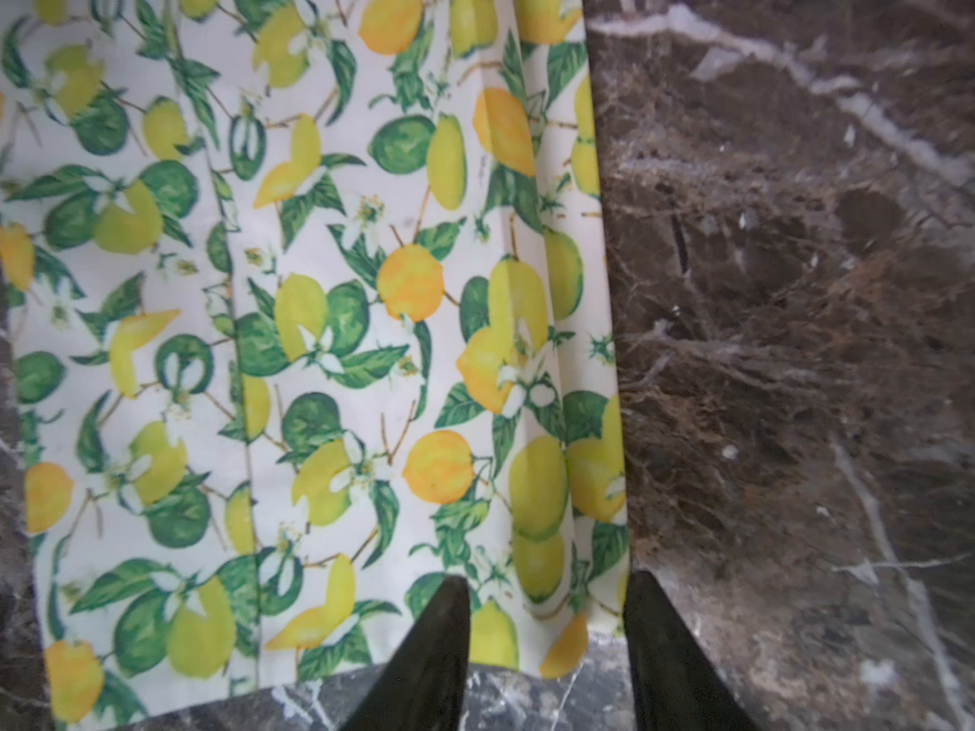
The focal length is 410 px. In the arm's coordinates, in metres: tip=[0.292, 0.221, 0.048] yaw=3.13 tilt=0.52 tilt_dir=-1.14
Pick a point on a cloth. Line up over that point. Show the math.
Cloth: at (294, 204)
Spot straight below the gripper: (556, 567)
Offset right in the image: about -0.085 m
Offset up in the image: about 0.098 m
Image right, in the arm's axes = (cos(yaw), sin(yaw)) = (cos(3.13), sin(3.13)) = (-1.000, 0.012)
Image up, in the arm's axes = (-sin(yaw), cos(yaw)) = (-0.012, -1.000)
Move = offset right * image right + offset up * image up = -0.085 * (-1.000, 0.012) + 0.098 * (-0.012, -1.000) = (0.084, -0.099) m
Goal = tip + move = (0.292, 0.221) + (0.084, -0.099) = (0.376, 0.122) m
Distance to move = sqrt(0.084^2 + (-0.099)^2) = 0.130 m
Lined up already (within 0.02 m)? 0.130 >= 0.02, so no
